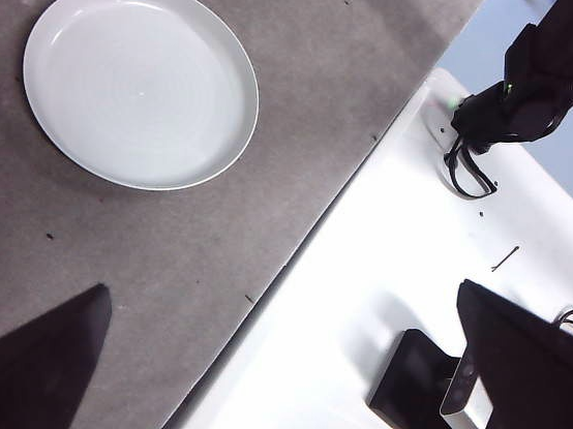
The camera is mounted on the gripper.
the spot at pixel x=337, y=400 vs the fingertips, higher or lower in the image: lower
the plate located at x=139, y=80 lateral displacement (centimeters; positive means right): -12.5
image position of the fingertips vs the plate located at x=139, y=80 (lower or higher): lower
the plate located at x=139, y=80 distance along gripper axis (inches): 11.7
